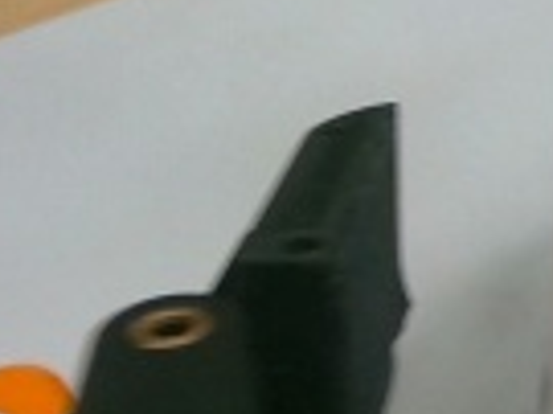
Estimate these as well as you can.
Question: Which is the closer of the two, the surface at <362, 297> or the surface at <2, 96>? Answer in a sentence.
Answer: Of the surface at <362, 297> and the surface at <2, 96>, the one in front from the camera's view is the surface at <362, 297>.

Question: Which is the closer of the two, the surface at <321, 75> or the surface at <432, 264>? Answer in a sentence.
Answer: Of the surface at <321, 75> and the surface at <432, 264>, the one in front from the camera's view is the surface at <432, 264>.

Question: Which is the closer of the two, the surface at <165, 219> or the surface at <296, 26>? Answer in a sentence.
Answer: Of the surface at <165, 219> and the surface at <296, 26>, the one in front from the camera's view is the surface at <165, 219>.

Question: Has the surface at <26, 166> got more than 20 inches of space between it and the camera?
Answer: no

